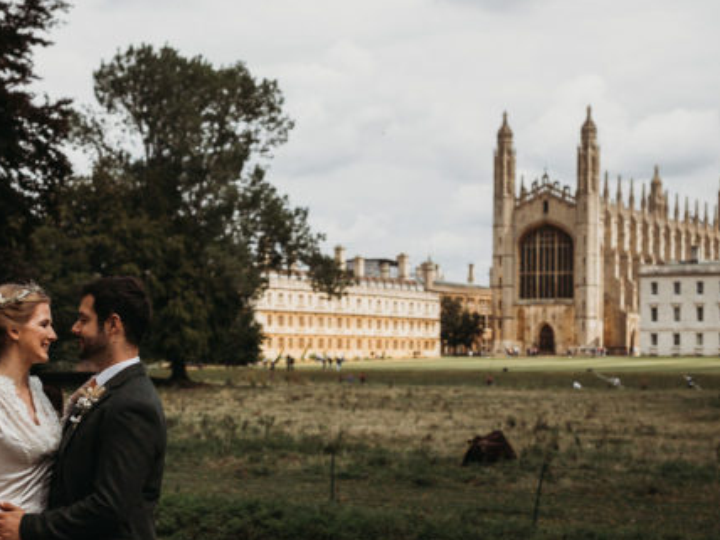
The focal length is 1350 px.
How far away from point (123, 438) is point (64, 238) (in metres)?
40.4

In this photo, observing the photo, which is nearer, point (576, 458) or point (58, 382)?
point (576, 458)

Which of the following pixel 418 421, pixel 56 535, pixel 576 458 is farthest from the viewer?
pixel 418 421

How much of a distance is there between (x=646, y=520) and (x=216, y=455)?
26.3ft

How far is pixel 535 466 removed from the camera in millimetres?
18402

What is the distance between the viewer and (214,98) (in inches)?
1930

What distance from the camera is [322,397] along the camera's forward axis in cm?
4067

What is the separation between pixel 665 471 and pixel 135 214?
3181cm

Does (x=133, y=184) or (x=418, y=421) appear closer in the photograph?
(x=418, y=421)

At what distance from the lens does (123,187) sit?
4669 centimetres

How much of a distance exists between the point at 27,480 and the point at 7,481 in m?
0.07

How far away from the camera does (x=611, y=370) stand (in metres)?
75.3

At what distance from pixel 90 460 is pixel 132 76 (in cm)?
4530

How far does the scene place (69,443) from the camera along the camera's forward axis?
14.3ft

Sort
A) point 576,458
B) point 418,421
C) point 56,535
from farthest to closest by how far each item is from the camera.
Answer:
point 418,421
point 576,458
point 56,535

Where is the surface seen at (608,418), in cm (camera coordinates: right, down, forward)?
(574, 343, 3093)

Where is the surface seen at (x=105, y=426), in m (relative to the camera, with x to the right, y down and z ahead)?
(-0.82, 0.50, 4.29)

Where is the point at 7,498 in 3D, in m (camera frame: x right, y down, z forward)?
(-1.13, 0.74, 4.29)

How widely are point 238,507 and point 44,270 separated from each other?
70.9ft

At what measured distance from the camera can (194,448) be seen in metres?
20.5

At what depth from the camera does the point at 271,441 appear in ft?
70.7

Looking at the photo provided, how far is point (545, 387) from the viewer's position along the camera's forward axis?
53.1m
